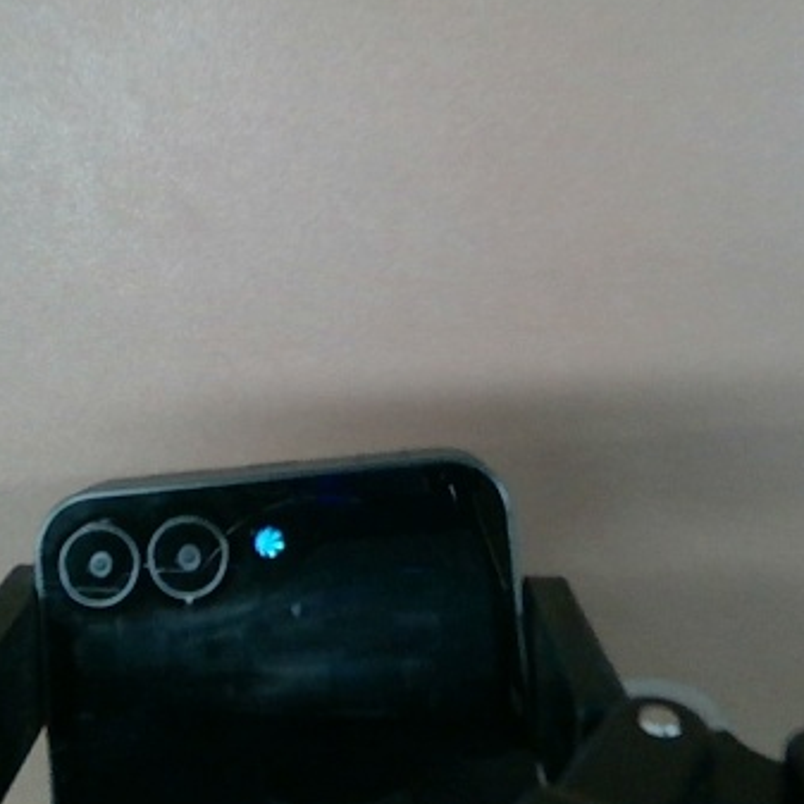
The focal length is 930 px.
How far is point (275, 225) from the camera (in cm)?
21.8
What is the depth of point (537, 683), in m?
0.137
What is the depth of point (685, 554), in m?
0.221
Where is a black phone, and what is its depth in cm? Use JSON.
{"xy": [277, 638], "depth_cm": 14.3}
